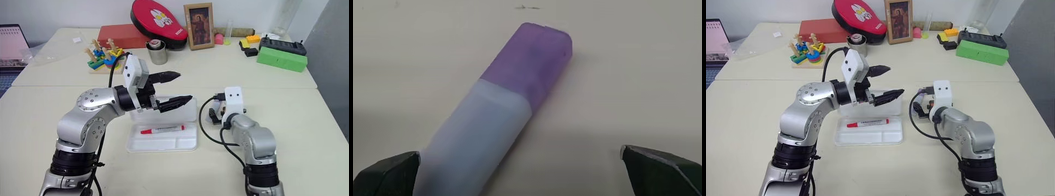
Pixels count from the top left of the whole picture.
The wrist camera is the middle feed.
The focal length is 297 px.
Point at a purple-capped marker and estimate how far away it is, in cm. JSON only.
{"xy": [485, 132], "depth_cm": 10.9}
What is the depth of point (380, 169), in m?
0.08
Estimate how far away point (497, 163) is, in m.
0.11
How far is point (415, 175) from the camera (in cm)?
9.3
